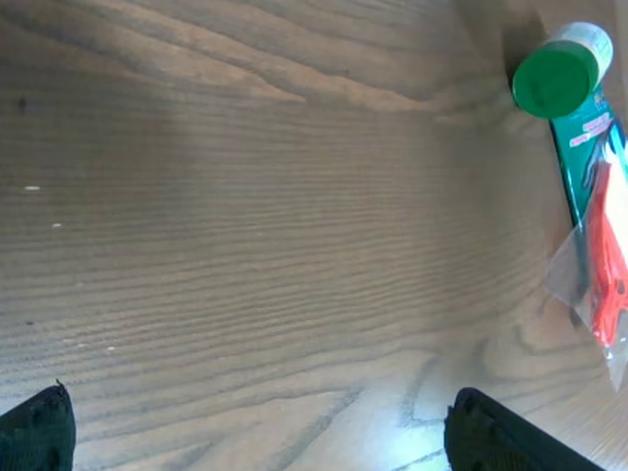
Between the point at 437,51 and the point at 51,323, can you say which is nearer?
the point at 51,323

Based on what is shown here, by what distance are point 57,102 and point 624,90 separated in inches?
30.16

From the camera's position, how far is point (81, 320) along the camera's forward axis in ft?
0.68

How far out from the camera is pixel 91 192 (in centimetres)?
21.6

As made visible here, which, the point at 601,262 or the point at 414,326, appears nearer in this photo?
the point at 414,326

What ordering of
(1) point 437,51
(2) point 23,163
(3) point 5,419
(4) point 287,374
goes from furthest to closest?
(1) point 437,51 > (4) point 287,374 > (2) point 23,163 > (3) point 5,419

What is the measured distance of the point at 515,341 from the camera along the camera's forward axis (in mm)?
499

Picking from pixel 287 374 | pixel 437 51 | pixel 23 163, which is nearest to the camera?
pixel 23 163

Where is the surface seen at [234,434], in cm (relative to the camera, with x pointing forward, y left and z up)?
(25.7, 4.4, -10.7)

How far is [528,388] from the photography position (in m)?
0.51

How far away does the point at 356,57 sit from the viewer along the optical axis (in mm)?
369

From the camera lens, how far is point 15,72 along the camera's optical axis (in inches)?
7.75

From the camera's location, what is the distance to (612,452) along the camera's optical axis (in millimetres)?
625

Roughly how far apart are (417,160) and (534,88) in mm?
174

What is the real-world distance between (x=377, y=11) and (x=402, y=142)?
10.5 centimetres

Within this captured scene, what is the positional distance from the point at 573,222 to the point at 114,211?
1.747 ft

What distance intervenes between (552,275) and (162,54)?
488mm

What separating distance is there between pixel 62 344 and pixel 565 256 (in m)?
0.56

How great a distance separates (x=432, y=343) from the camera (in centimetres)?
40.0

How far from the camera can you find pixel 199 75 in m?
0.27

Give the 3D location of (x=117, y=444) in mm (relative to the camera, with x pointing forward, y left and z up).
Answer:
(212, 90, -96)

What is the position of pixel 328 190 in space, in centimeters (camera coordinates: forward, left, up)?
(33.3, -0.8, 3.0)
